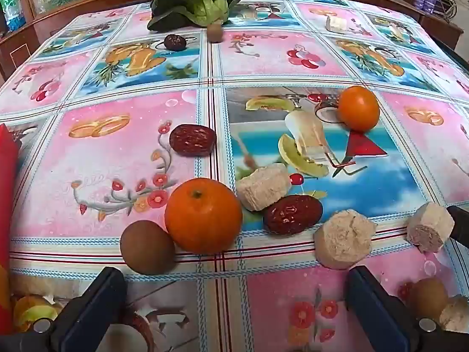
Which side of the dark date near (175, 42) would I tap, right or left as seen in the image, to move it closer to the red date near (292, 214)?
left
To move the round brown fruit near (148, 247) farther from the frame's centre, would a left or right pan of the camera help?
right
To slide the round brown fruit near (148, 247) to the horizontal centre of the photo, which way should it move, left or right?
right
If a level laser beam moves upward across the image from its bottom, which of the round brown fruit near (148, 247) or the small brown fruit near (214, 31) does it cross first?
the round brown fruit
If a cord tied at the lens exactly reached the dark date near (175, 42), would it be too short for the round brown fruit near (148, 247)?
no
A shout from the camera bounces off each object. Which of the small brown fruit near (214, 31) or the red date near (292, 214) sends its echo back slower?
the small brown fruit
